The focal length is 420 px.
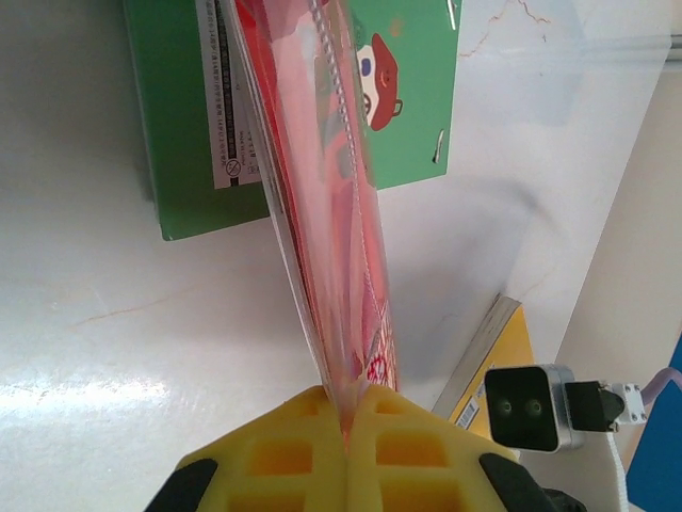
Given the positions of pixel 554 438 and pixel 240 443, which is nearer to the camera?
pixel 240 443

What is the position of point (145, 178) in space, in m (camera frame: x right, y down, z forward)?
(-0.059, -0.023, 0.125)

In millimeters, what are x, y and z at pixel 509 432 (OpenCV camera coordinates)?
(87, 92, 215)

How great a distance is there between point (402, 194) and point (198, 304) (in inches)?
4.75

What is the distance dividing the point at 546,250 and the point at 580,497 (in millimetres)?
277

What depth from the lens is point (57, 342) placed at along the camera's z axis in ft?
0.394

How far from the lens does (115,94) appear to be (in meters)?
0.113

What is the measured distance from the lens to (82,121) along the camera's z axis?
0.359ft

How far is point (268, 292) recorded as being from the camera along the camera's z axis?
17.3 cm

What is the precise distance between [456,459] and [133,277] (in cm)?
11.0

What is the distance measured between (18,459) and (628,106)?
64.5 cm

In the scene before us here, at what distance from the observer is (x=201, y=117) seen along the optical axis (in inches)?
4.57

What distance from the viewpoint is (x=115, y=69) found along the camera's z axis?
0.366 feet

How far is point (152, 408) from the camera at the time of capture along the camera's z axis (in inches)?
5.86

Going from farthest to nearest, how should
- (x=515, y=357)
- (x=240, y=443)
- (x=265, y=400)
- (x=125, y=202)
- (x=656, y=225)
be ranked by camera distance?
(x=656, y=225) → (x=515, y=357) → (x=265, y=400) → (x=125, y=202) → (x=240, y=443)

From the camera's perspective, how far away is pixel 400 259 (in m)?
0.238

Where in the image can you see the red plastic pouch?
(339, 213)

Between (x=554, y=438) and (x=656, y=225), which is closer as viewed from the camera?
(x=554, y=438)
